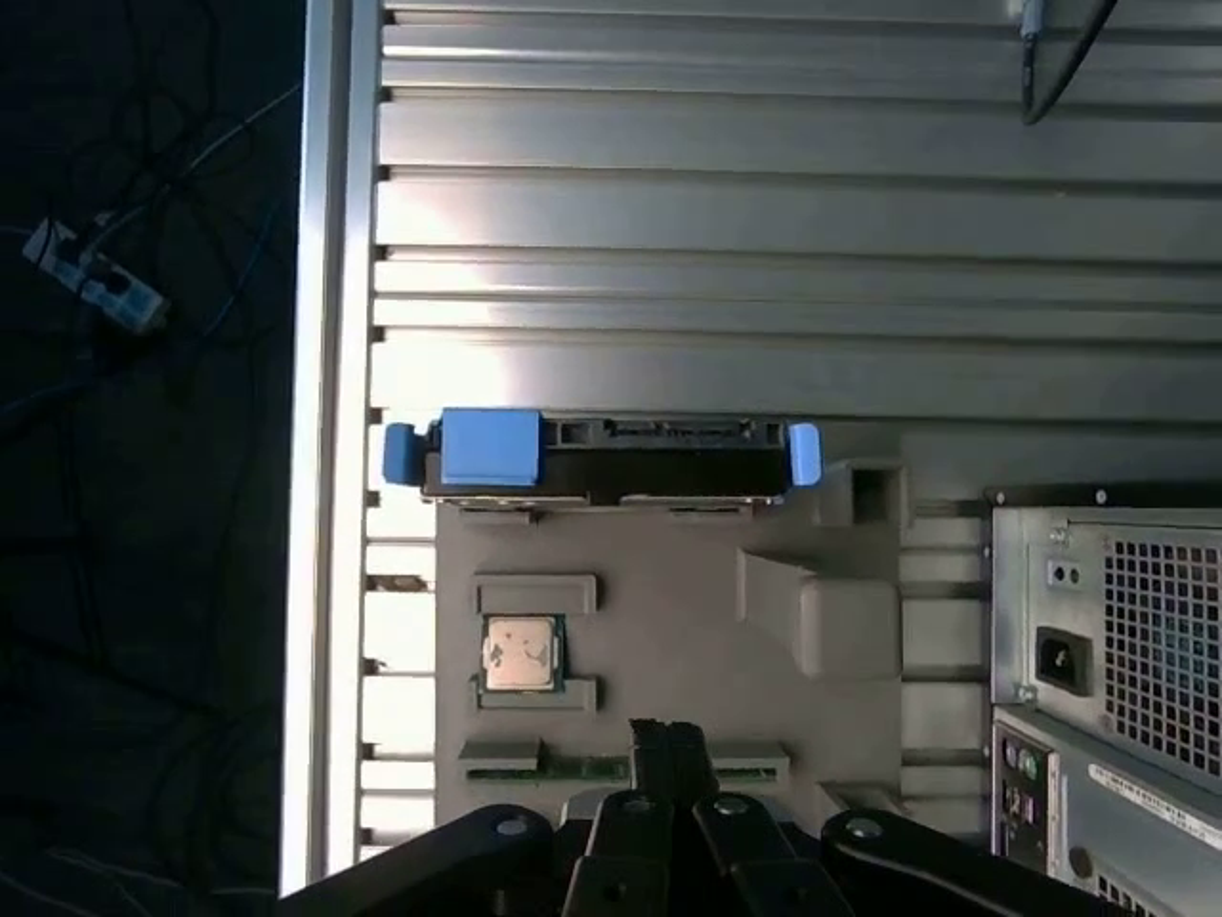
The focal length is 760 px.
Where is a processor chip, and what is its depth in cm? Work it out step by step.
Location: (520, 644)
Edges: (482, 653), (558, 653)
Span in the image = 558 - 482 = 76 px
True span: about 3.5 cm
Depth = focal length * true span / span in the image = 760 * 3.5 / 76 = 35.0 cm
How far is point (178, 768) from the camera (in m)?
1.156
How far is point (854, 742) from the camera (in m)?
0.353
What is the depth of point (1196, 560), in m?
0.251
